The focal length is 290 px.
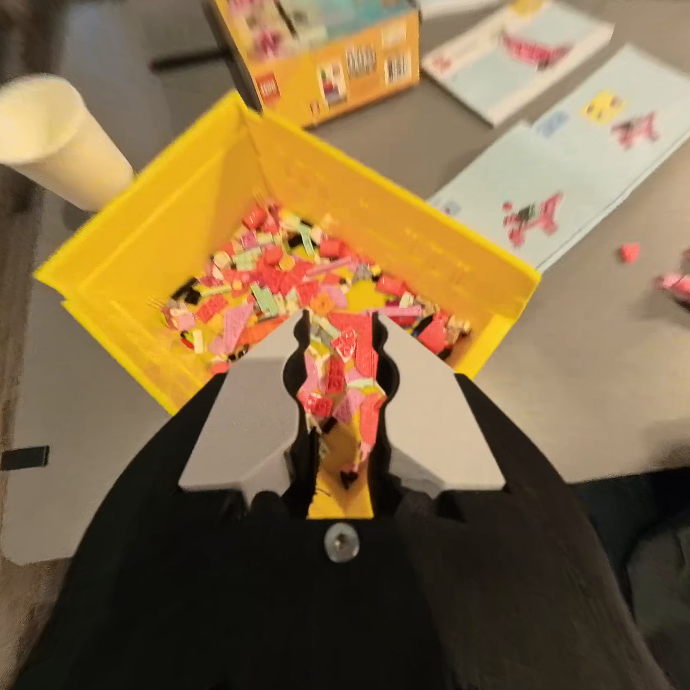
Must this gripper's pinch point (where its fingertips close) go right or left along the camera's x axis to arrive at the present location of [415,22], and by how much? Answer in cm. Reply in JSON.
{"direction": "right", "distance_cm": 7.4}

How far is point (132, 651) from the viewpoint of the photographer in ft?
0.128

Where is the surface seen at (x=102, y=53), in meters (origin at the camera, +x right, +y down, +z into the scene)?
(-0.348, -0.419, 0.416)

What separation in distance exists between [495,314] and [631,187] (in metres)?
0.234

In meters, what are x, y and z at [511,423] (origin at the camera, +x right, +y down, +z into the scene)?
(0.045, 0.021, 0.078)

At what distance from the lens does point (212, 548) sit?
4.9 cm

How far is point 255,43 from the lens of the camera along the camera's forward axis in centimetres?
30.7

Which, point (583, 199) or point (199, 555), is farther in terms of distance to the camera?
point (583, 199)

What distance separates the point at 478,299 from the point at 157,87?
0.503 metres

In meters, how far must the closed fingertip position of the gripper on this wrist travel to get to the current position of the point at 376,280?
0.153

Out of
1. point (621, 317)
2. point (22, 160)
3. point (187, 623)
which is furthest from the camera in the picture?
point (621, 317)

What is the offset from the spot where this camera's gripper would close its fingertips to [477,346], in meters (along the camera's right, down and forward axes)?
(0.103, 0.017, 0.073)

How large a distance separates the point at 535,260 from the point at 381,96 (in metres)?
0.275

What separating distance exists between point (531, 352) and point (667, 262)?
16.3cm

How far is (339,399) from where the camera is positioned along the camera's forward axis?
0.880 ft

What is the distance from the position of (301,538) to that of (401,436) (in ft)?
0.111

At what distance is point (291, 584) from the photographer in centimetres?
4.5

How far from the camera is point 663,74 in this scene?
33.4 centimetres

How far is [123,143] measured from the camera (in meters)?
0.371

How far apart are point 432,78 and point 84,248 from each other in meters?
0.424

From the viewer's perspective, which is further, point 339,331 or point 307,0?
point 307,0

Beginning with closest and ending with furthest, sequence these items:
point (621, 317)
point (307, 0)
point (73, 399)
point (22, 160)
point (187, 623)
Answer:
point (187, 623) → point (22, 160) → point (621, 317) → point (73, 399) → point (307, 0)

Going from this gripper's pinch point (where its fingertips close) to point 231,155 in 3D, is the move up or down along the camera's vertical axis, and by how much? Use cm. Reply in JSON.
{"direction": "up", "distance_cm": 15.8}

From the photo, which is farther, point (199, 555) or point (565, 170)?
point (565, 170)

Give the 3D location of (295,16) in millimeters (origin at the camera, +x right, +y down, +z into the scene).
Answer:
(-53, -354, 312)

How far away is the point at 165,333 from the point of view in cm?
27.9

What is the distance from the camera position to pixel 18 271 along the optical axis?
1209 mm
